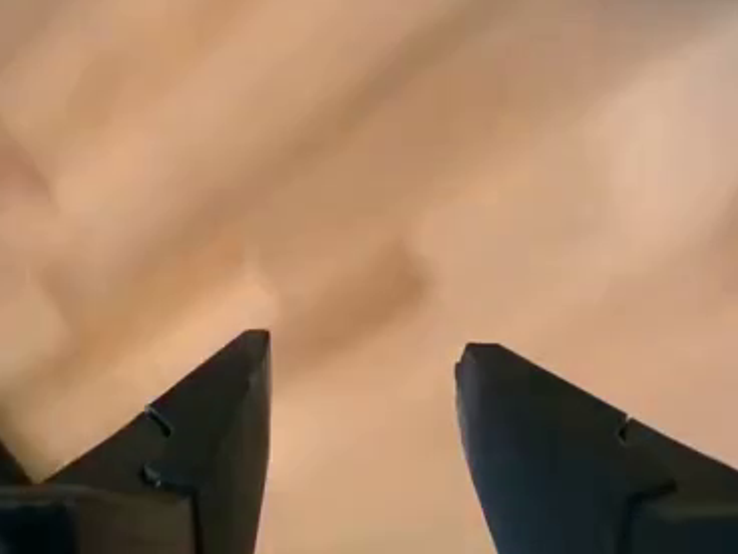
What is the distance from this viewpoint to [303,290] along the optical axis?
24.4cm

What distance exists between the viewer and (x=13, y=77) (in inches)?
9.28

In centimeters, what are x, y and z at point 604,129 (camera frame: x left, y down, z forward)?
(-7.5, -4.8, 21.5)

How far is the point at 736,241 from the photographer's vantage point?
22.0cm

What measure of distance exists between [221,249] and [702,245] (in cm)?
16.7

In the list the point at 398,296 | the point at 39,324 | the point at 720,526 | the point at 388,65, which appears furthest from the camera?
the point at 39,324

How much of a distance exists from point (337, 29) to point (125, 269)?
0.408 ft

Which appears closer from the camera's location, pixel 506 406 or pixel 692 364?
pixel 506 406

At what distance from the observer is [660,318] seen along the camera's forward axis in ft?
0.755

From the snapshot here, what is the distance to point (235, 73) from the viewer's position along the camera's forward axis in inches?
8.84

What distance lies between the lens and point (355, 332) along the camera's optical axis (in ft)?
0.809

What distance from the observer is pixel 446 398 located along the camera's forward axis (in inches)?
9.80

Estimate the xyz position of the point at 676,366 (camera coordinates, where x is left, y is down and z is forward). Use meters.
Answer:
(-0.105, 0.030, 0.234)

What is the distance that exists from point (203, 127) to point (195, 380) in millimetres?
167

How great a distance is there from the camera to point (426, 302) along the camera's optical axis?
0.239 m

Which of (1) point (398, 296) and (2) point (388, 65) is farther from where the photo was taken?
(1) point (398, 296)

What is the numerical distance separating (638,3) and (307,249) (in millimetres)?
134

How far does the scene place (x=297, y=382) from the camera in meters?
0.256

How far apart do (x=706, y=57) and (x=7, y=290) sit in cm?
27.3

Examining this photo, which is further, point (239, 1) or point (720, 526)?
point (239, 1)

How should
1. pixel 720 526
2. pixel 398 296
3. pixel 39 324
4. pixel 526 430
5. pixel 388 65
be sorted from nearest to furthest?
pixel 720 526, pixel 526 430, pixel 388 65, pixel 398 296, pixel 39 324

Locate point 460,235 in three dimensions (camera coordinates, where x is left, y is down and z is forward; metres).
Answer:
(-0.031, -0.014, 0.231)

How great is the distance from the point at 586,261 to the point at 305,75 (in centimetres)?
11.5
